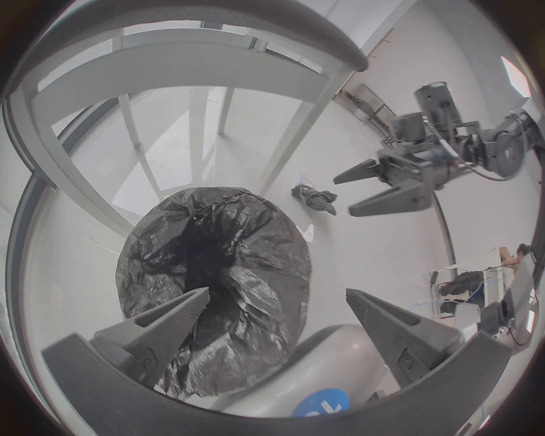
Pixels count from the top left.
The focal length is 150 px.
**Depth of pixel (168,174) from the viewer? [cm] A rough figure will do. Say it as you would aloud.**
forty centimetres

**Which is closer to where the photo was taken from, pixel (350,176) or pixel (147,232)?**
pixel (147,232)

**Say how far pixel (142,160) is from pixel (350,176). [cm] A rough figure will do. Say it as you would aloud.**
sixty centimetres

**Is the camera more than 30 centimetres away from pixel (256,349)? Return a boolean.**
false

